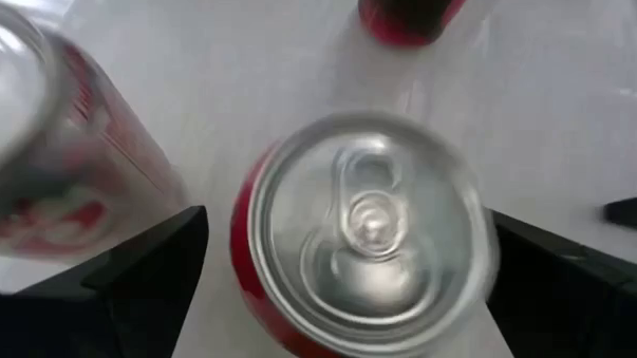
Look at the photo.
Input: If the Diet Coke can at (x=68, y=168) had to be moved to sit on the centre marker, should it go right or left?
Output: Right.
Input: If the photo were read like a map with north at the top, which of the Diet Coke can at (x=68, y=168) or the dark red can at (x=408, y=5) would be further north?
Output: The dark red can.
Input: Suppose someone at the camera is told the dark red can at (x=408, y=5) is leftward of the Diet Coke can at (x=68, y=168). Were they told the truth?
Output: No.
Input: Which side of the dark red can at (x=408, y=5) do I put my fingers on to slide it farther from the gripper, right or left, in the camera view?
Output: Left.
